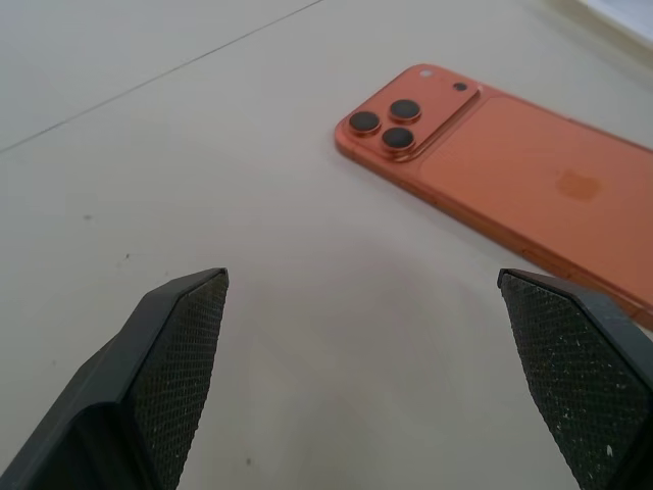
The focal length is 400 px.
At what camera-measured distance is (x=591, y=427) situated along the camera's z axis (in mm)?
67

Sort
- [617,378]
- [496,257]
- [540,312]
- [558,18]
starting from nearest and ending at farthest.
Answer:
[617,378] → [540,312] → [496,257] → [558,18]

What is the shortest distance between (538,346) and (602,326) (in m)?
0.020

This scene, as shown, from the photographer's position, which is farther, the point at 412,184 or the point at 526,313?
the point at 412,184

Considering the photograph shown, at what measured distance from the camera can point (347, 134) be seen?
0.614ft

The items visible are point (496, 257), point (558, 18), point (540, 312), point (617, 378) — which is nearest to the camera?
point (617, 378)

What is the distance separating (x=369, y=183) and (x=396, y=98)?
0.147ft

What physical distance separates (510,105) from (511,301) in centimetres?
13.1

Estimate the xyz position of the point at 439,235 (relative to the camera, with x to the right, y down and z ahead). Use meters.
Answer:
(0.047, -0.005, 0.168)

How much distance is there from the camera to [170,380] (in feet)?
0.222

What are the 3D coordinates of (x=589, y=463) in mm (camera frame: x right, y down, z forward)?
(44, 36, 66)

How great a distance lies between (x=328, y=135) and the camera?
0.683 ft

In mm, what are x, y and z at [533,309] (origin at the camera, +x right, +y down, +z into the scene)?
(44, 14, 86)

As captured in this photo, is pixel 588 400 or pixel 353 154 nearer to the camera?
pixel 588 400

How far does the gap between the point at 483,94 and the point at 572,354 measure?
0.159 meters

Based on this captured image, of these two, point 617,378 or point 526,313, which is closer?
point 617,378

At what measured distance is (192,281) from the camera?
87 millimetres

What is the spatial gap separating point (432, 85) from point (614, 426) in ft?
0.573

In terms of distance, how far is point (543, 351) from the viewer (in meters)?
0.082

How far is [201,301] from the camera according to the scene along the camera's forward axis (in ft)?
0.279

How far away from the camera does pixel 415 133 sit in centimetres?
17.9

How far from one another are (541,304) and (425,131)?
0.378 ft

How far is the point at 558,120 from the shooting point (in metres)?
0.180
